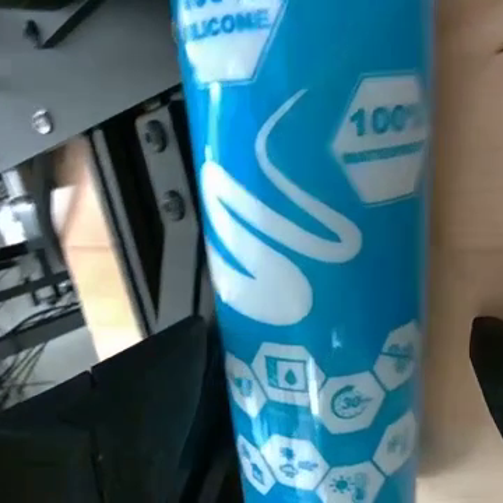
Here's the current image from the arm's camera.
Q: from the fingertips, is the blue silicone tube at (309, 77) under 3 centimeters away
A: no
